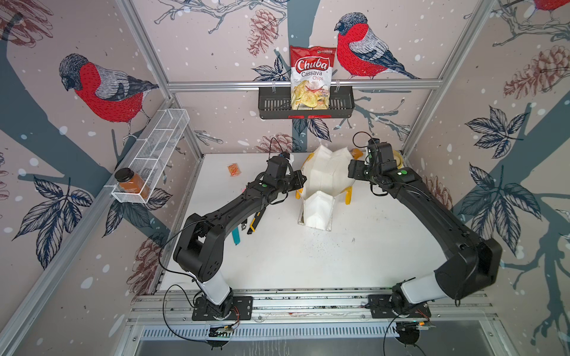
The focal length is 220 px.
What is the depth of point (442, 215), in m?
0.48
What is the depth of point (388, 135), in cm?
122.2
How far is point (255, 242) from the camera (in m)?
0.91
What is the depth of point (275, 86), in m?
0.92
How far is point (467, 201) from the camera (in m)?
0.85
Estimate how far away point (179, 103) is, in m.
1.02
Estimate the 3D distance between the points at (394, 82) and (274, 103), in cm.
52.8
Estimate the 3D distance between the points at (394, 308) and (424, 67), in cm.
94.3
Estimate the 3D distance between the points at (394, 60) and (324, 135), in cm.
47.2
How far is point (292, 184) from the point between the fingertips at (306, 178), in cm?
12.2
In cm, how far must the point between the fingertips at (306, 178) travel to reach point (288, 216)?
21.9
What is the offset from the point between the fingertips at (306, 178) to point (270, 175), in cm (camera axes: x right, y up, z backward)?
-12.5, 1.7, 18.7
